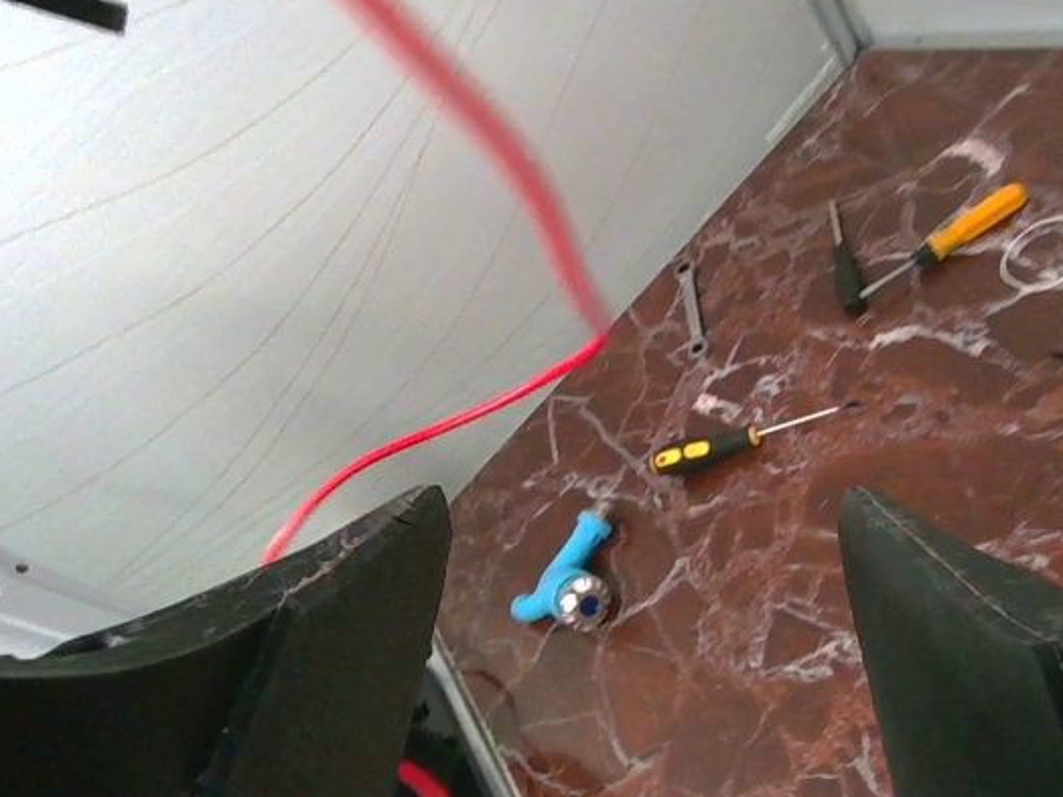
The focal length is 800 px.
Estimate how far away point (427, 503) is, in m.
0.14
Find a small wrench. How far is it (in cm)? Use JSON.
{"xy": [686, 272], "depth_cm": 75.9}
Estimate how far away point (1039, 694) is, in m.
0.07
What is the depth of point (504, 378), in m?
0.82
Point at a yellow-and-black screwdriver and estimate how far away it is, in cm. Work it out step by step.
Location: (1005, 201)
Opposite edges: (862, 295), (1025, 189)
Size in pixels = √((1025 − 862)² + (295 − 189)²) = 194 px
Physical size ≈ 13.3 cm
Distance from the camera = focal length × physical size ÷ size in pixels = 800 × 13.3 ÷ 194 = 54.8 cm
